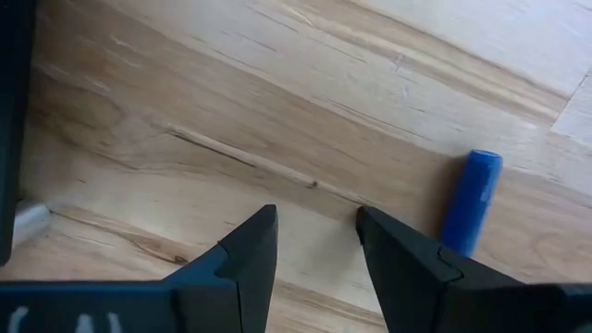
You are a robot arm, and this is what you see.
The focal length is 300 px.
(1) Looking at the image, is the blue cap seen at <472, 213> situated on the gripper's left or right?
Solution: Right
